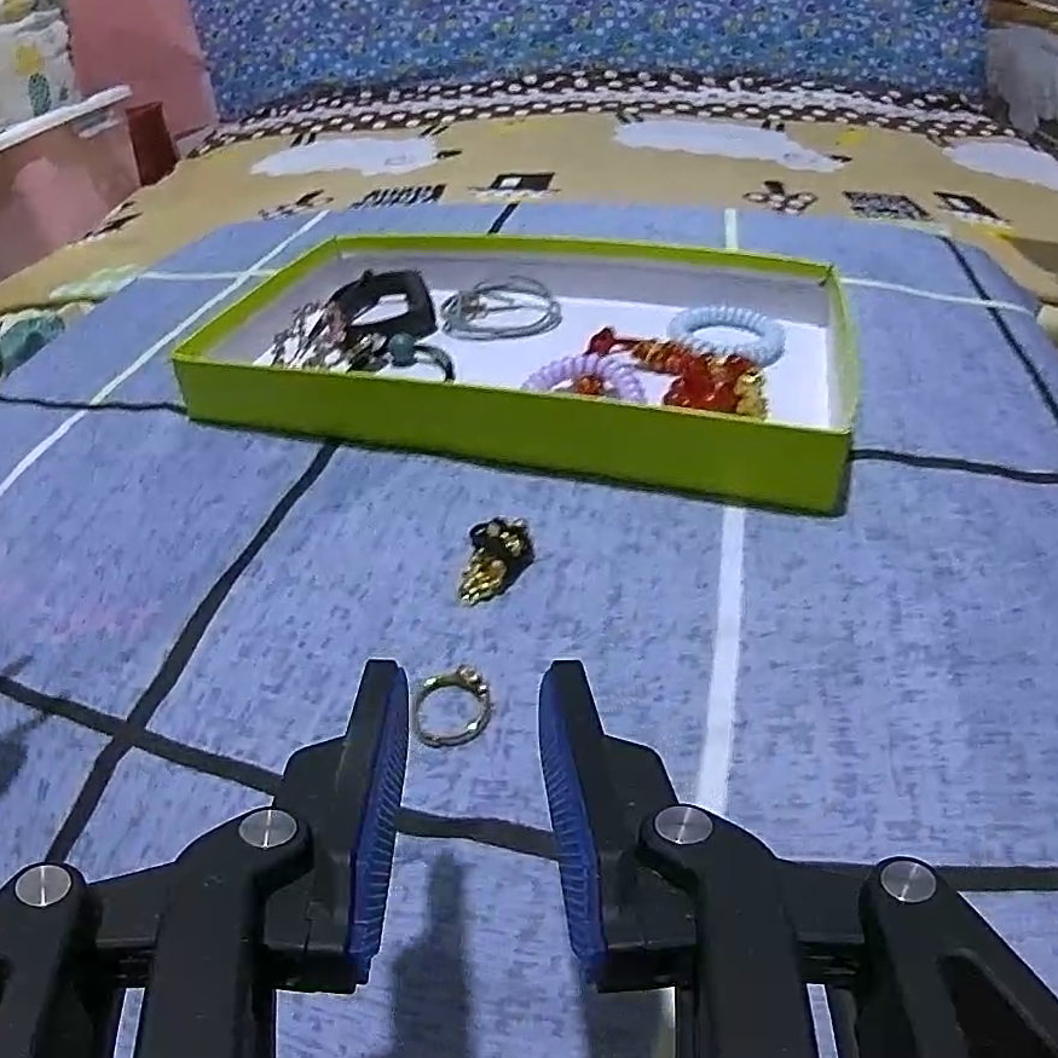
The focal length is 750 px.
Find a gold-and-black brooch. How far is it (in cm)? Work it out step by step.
Location: (495, 559)
Edge pixels: (491, 600), (507, 518)
Size in the image = sqrt((507 - 491)^2 + (600 - 518)^2) = 84 px
Actual size ≈ 2.6 cm
Depth = focal length * actual size / size in the image = 750 * 2.6 / 84 = 23.2 cm
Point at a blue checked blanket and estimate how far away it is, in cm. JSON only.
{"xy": [957, 654], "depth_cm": 17.7}
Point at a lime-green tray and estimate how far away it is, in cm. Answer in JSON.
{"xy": [508, 432], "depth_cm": 26.1}
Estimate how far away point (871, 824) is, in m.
0.145
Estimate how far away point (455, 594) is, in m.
0.225
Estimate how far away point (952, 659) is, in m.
0.176
